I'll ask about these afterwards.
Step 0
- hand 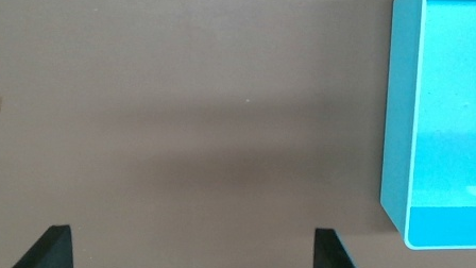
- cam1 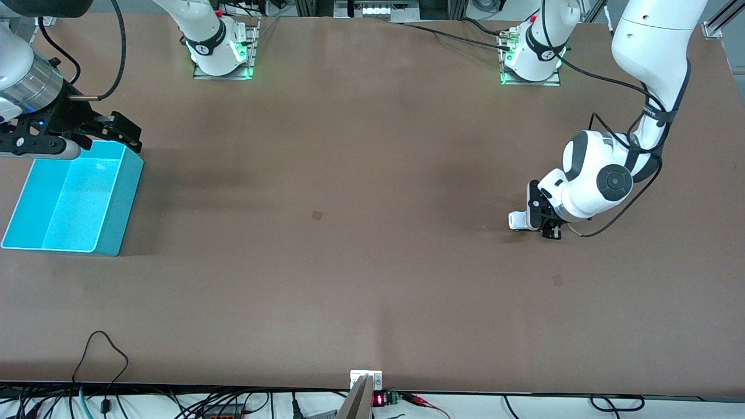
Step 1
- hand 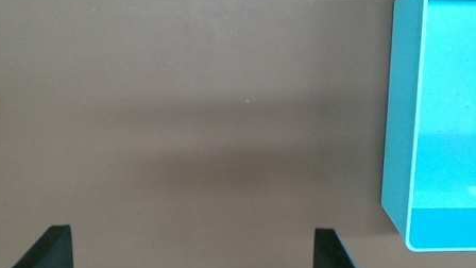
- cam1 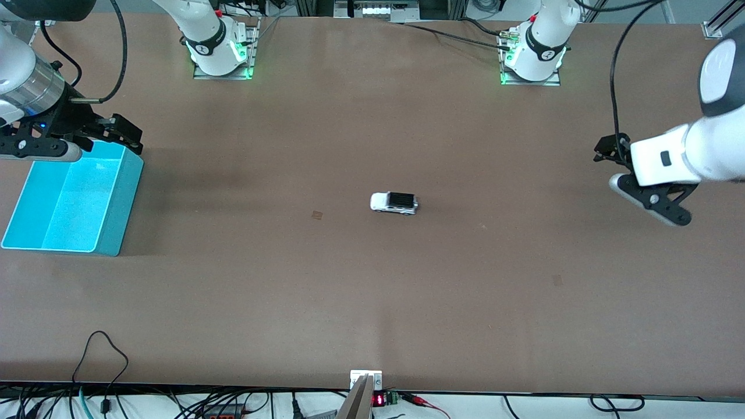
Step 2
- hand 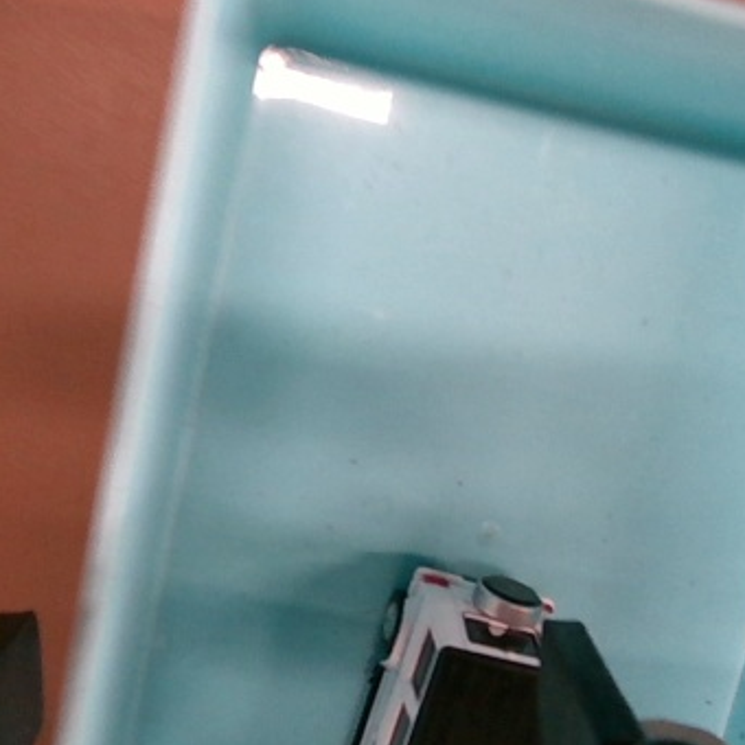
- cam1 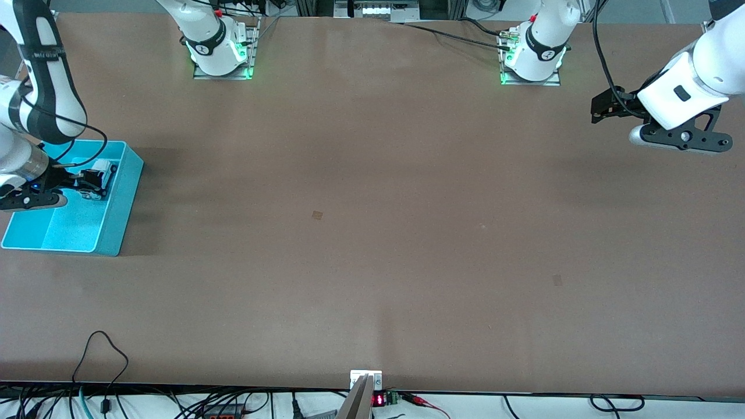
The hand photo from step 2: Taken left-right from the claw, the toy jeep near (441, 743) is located 0.038 metres to the right.
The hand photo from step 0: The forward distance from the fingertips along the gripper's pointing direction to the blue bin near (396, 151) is 0.360 metres.
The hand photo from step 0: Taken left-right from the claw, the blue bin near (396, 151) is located 0.237 metres to the right.
